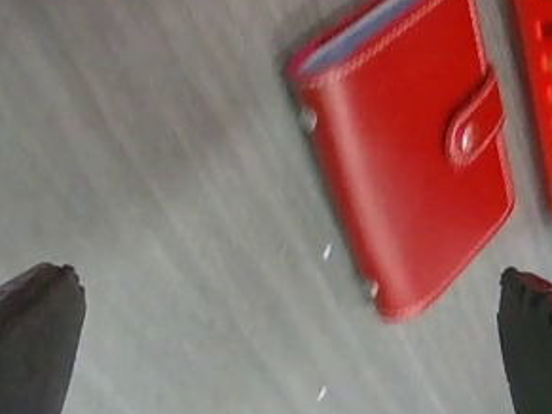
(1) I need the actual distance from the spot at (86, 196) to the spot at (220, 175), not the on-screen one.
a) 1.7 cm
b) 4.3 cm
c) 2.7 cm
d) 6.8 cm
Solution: b
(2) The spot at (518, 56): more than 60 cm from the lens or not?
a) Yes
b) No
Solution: b
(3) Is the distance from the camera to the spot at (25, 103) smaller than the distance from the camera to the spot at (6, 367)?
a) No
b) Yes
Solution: a
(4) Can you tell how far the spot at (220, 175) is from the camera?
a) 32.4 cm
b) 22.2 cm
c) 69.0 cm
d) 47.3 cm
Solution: b
